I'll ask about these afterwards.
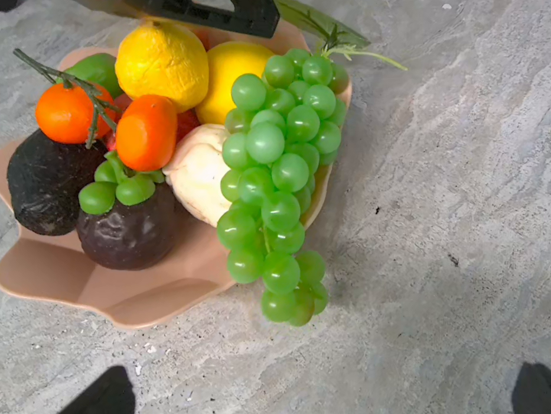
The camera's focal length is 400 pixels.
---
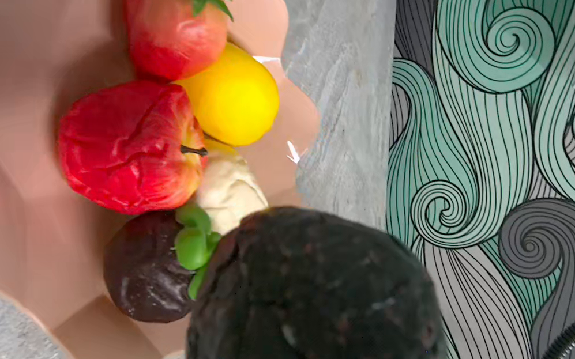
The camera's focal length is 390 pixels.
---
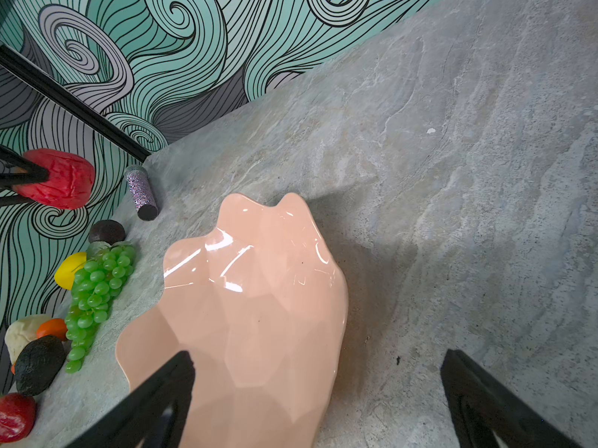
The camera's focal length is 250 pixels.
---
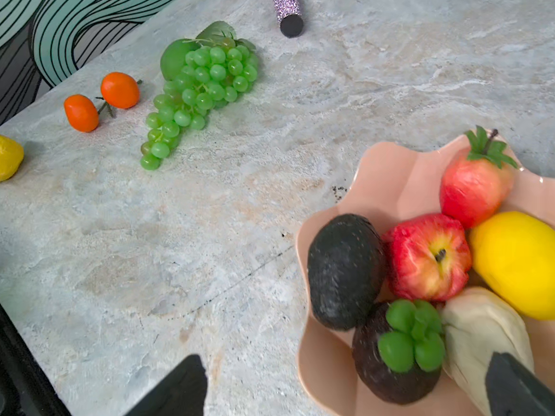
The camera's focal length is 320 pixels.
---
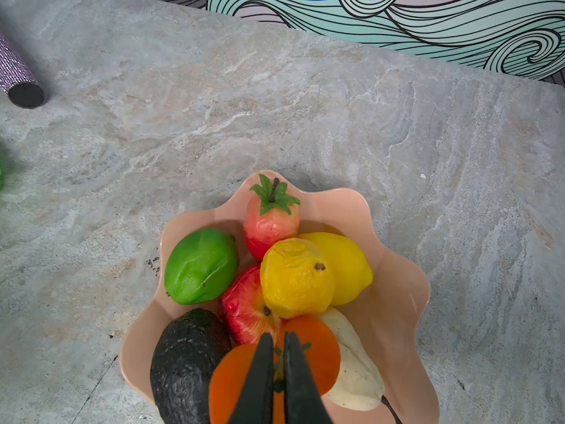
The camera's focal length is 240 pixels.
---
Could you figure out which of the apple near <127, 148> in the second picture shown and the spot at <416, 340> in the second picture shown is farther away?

the apple near <127, 148> in the second picture shown

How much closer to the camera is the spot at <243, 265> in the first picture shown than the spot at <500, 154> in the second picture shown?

46.3 cm

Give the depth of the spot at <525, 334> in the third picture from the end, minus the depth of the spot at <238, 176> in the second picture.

-11.1 cm

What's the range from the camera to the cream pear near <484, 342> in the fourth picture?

18.5 cm

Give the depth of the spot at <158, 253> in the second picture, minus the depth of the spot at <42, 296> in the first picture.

-3.9 cm

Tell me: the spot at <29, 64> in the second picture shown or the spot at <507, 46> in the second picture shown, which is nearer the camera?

the spot at <29, 64> in the second picture shown

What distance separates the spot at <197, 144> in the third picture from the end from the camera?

62.6 cm

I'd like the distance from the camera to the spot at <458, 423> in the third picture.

8.4 cm

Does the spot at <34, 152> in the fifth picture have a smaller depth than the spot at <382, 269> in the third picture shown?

nope

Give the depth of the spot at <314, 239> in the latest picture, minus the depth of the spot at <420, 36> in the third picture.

-12.4 cm

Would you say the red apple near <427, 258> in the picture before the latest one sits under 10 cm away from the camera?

nope

